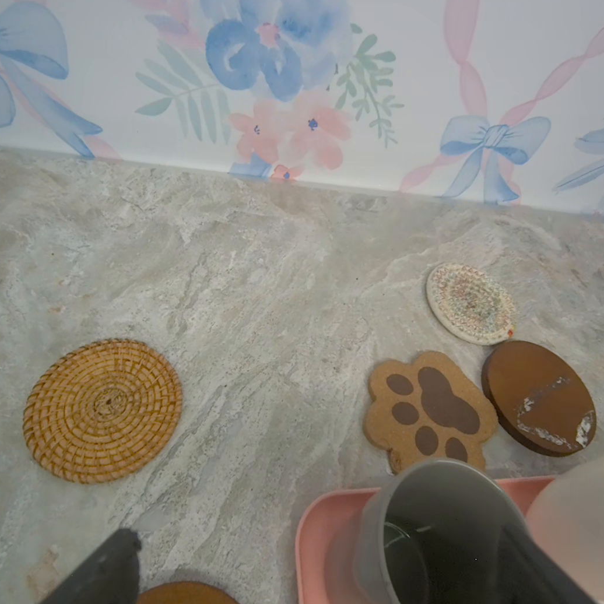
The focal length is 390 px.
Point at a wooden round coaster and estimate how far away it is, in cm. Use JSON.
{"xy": [537, 393], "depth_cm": 36.3}
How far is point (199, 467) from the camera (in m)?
0.283
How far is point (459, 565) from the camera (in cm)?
23.4
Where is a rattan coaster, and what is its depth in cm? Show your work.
Pixel: (102, 413)
Edge pixels: (73, 351), (132, 471)
Apparent size = √((132 − 73)² + (471 − 351)²) = 134 px
True size ≈ 10.1 cm
Depth = focal length × true size / apparent size = 390 × 10.1 / 134 = 29.4 cm
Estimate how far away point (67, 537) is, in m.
0.246
